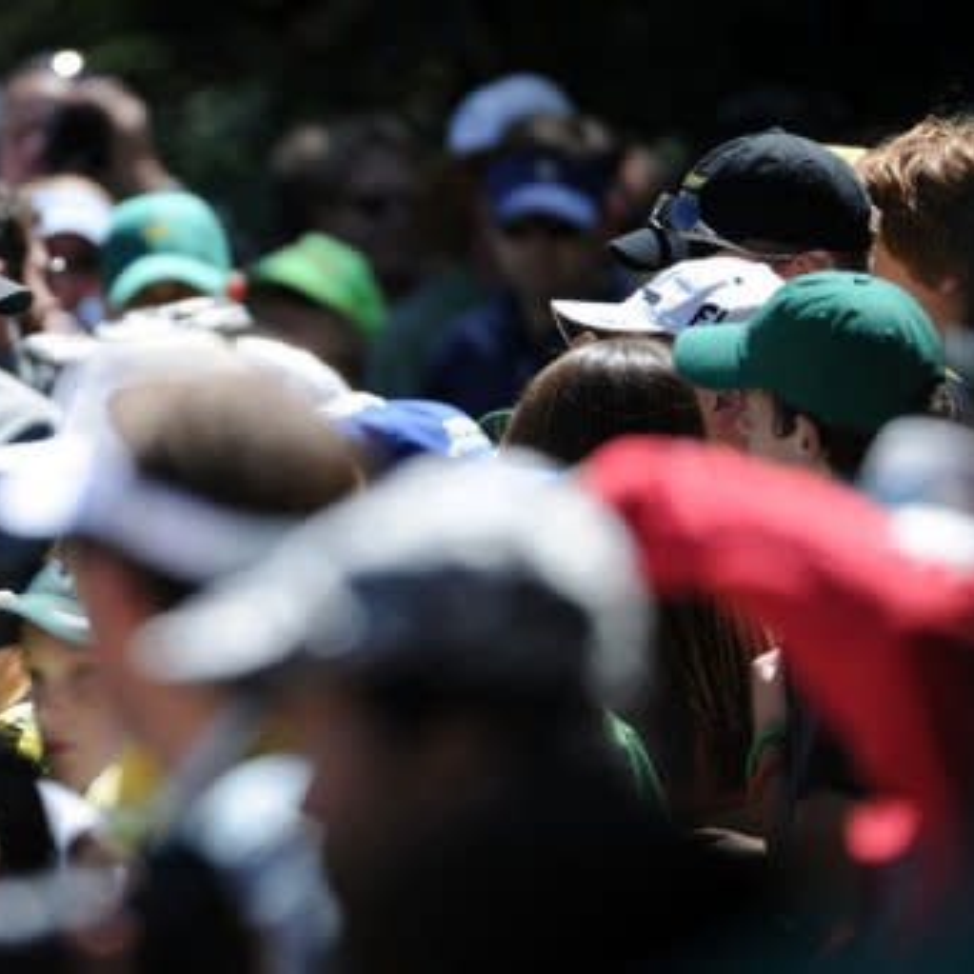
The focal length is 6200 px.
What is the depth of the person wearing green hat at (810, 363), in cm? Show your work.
Edges: (745, 443), (913, 297)
True size ≈ 29.7 cm
Apparent size = √((913 − 745)² + (443 − 297)²) = 223 px
Depth = focal length × true size / apparent size = 6200 × 29.7 / 223 = 825.7 cm
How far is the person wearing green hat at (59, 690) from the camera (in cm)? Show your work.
Edges: (30, 584), (89, 793)
True size ≈ 28.9 cm
Apparent size = √((89 − 30)² + (793 − 584)²) = 217 px
Depth = focal length × true size / apparent size = 6200 × 28.9 / 217 = 825.7 cm
